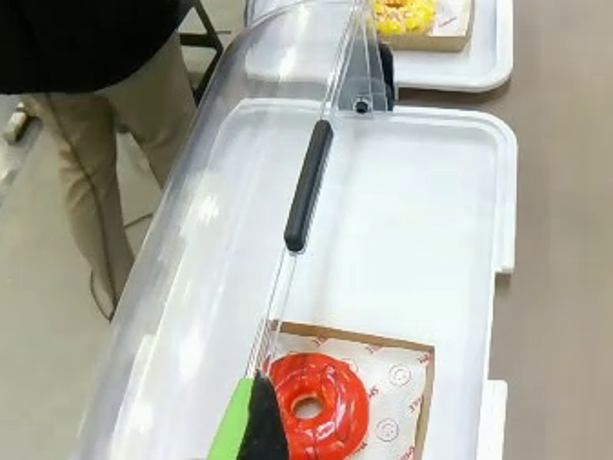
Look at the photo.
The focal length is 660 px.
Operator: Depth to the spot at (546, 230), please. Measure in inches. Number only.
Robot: 22.8
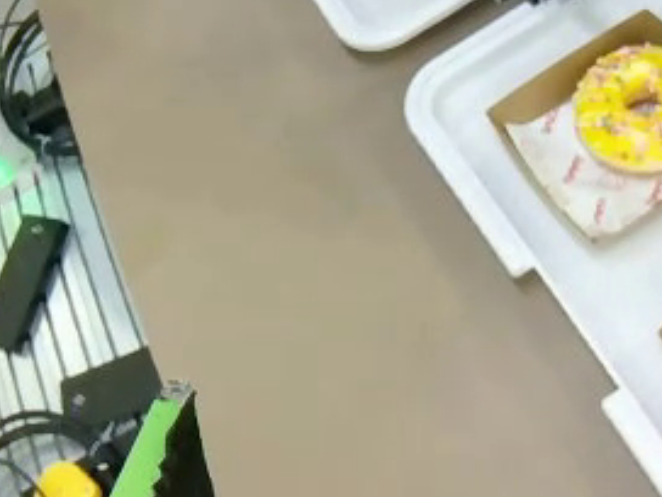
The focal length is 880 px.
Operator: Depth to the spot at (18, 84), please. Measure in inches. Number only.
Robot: 40.3
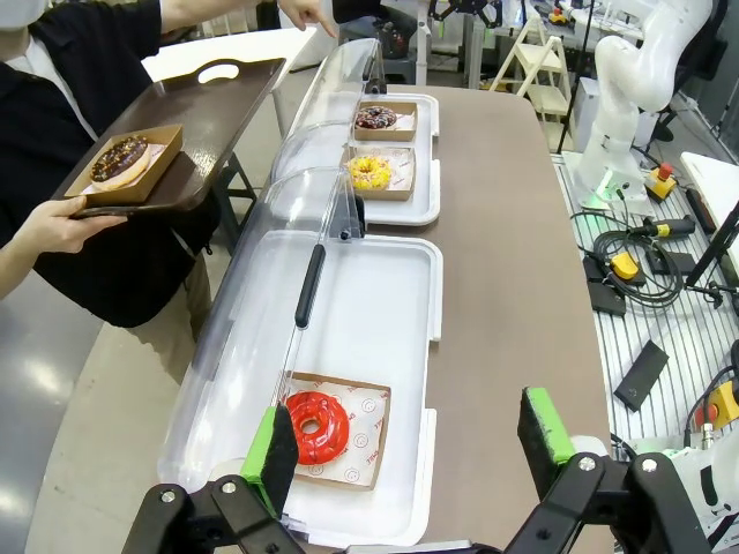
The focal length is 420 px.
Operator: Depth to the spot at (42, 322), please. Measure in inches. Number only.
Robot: 65.7
